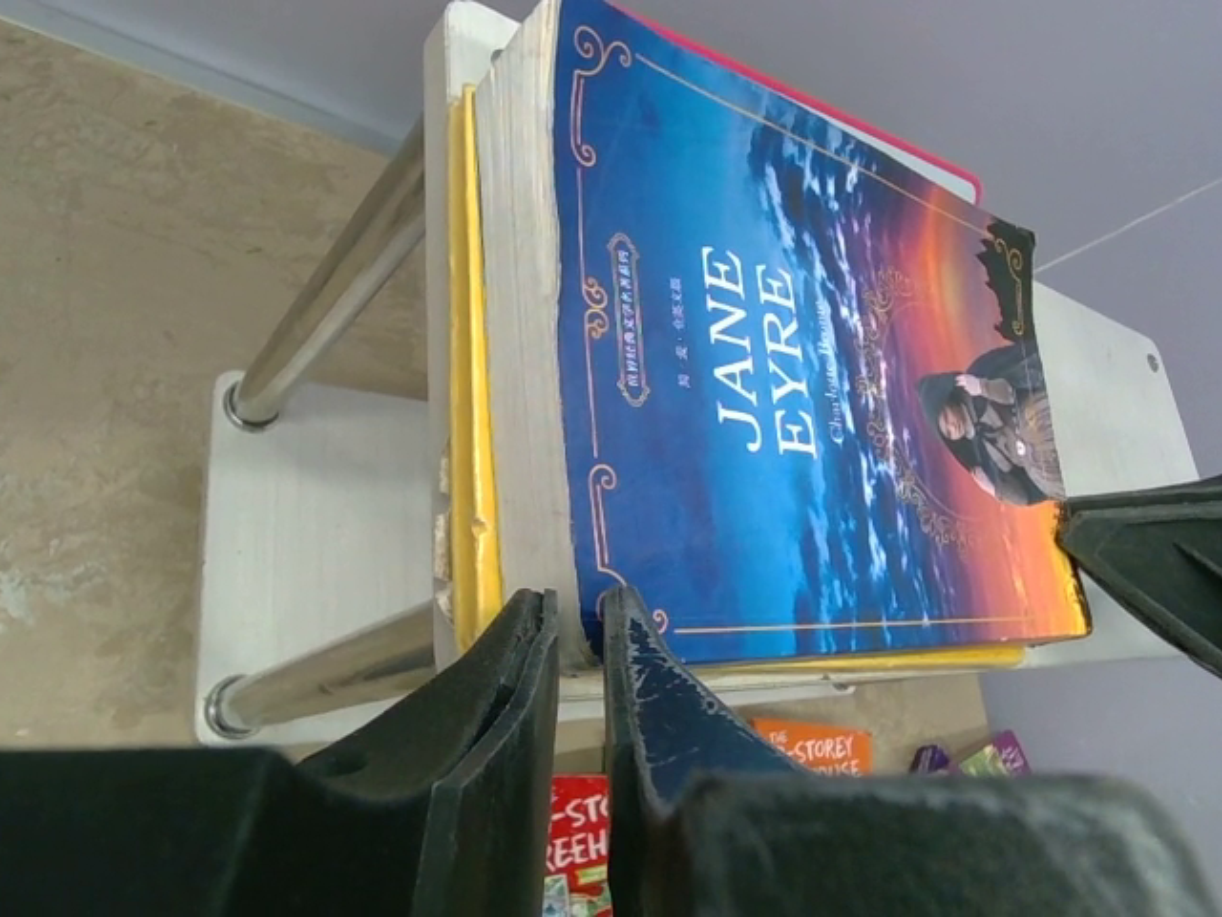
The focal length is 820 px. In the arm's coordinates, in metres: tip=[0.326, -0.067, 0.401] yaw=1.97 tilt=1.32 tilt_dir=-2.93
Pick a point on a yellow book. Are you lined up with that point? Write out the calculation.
Yellow book: at (474, 514)
Spot straight below the gripper: (166, 758)
Gap right in the picture ≈ -0.014 m (measured in the arm's xy plane; from this camera angle, the point appears right of the landing spot)
Gap up in the picture ≈ 0.019 m
Picture right, in the arm's axes = (cos(yaw), sin(yaw)) = (cos(1.97), sin(1.97)) = (-0.389, 0.921)
Picture up, in the arm's axes = (-sin(yaw), cos(yaw)) = (-0.921, -0.389)
Move = gap right × picture right + gap up × picture up = -0.014 × (-0.389, 0.921) + 0.019 × (-0.921, -0.389) = (-0.012, -0.020) m
Goal = tip + move = (0.326, -0.067) + (-0.012, -0.020) = (0.314, -0.087) m
Distance to move = √((-0.012)² + (-0.020)²) = 0.023 m
Lined up (within 0.02 m)? 0.023 ≥ 0.02, so no
